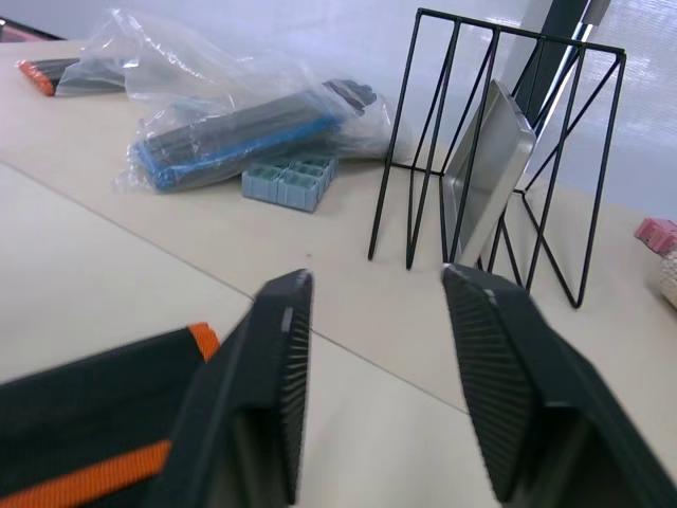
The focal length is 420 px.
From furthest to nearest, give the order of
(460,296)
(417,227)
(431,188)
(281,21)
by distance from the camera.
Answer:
(281,21) > (431,188) > (417,227) > (460,296)

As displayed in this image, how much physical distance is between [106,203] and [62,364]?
0.159 meters

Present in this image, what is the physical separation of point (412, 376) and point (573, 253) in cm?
22.7

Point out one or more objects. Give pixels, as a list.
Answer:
- rack (543, 224)

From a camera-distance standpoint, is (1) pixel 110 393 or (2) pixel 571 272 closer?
(1) pixel 110 393

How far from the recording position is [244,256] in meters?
0.274

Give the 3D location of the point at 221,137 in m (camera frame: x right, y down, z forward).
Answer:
(-0.100, -0.098, 0.352)

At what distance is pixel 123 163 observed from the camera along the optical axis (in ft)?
1.175

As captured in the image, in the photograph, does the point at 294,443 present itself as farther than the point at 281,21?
No

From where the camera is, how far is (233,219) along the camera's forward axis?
0.313 meters

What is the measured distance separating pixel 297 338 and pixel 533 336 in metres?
0.039

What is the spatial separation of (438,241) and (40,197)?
297 mm

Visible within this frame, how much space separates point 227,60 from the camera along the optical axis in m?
0.401

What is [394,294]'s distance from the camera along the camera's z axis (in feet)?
0.873

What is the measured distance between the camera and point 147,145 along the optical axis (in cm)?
34.6

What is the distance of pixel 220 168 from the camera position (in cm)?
34.0

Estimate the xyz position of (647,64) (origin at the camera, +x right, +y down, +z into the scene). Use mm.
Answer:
(360, -219, 477)

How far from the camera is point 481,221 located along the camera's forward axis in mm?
271
